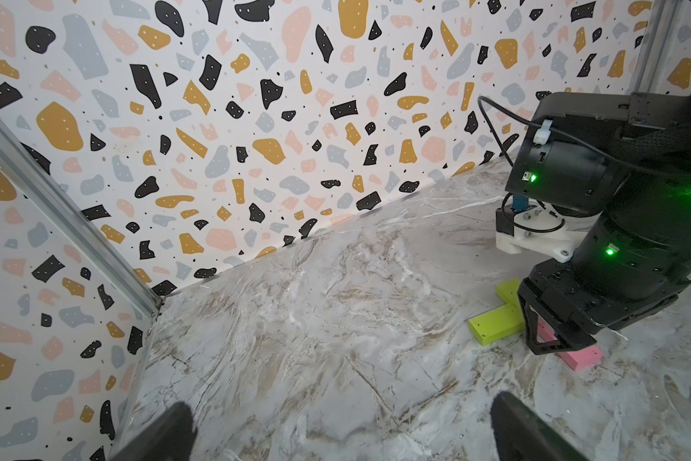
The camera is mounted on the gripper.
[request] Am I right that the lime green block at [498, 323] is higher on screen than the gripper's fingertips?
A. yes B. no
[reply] A
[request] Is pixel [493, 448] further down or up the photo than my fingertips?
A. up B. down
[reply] B
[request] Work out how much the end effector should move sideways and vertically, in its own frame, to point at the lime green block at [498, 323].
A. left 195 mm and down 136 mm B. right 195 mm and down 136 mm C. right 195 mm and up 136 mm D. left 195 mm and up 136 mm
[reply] B
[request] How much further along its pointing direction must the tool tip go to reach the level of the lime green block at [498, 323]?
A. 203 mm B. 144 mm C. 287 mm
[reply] A
